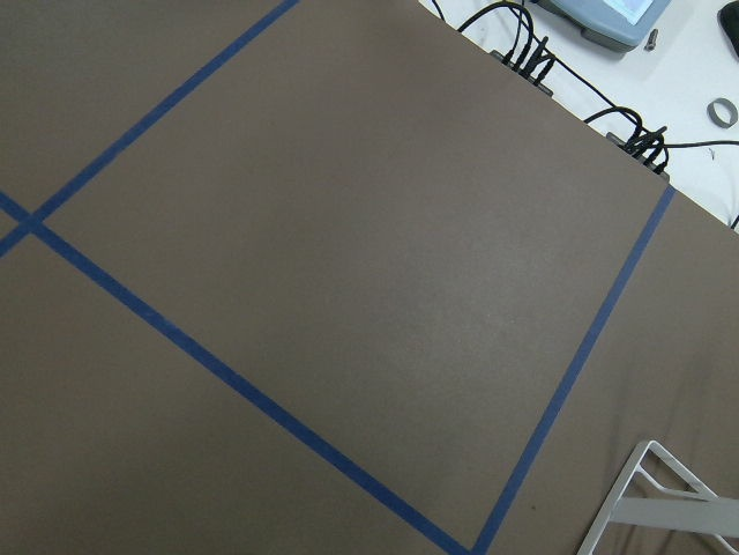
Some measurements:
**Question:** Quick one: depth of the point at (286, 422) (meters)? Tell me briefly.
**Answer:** Roughly 0.372 m from the viewpoint.

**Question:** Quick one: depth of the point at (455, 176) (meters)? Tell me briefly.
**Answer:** Roughly 0.475 m from the viewpoint.

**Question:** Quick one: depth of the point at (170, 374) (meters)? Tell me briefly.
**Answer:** Roughly 0.367 m from the viewpoint.

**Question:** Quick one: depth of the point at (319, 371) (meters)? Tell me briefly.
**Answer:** Roughly 0.390 m from the viewpoint.

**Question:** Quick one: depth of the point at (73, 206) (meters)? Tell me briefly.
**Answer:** Roughly 0.393 m from the viewpoint.

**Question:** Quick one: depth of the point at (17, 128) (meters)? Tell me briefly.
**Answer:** Roughly 0.405 m from the viewpoint.

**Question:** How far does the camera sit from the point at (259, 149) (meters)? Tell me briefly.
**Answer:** 0.442 m, roughly.

